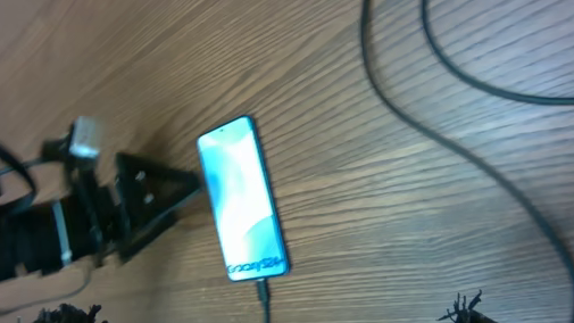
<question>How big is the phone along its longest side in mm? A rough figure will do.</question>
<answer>158</answer>
